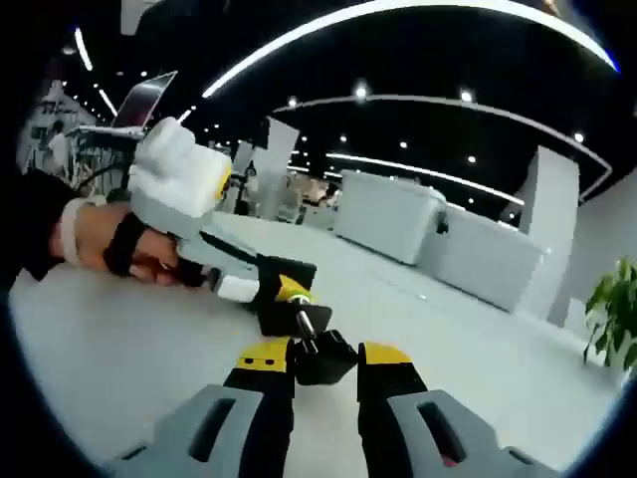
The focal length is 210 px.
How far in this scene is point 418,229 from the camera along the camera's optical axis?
2.204 ft

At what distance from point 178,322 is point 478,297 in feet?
2.471

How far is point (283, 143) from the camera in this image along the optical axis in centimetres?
407.8

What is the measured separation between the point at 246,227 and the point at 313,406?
1.550 ft

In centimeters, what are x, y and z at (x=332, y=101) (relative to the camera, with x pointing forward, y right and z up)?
(308.7, 8.5, 243.6)

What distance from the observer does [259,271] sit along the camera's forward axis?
17.2 cm

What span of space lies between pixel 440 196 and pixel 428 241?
181 mm

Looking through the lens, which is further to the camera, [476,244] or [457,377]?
[476,244]

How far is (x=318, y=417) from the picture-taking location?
0.284 ft

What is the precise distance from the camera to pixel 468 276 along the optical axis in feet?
1.869

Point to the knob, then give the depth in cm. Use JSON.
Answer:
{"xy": [322, 358], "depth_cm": 10.0}

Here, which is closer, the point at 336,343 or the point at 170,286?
the point at 336,343

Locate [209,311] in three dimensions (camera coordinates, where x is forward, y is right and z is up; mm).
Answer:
(148, -99, -59)

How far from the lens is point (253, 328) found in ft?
0.500

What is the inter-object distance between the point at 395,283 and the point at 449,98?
2874 mm

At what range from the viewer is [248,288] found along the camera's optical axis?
5.68 inches

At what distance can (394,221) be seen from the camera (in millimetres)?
721

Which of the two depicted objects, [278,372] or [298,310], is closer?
[278,372]
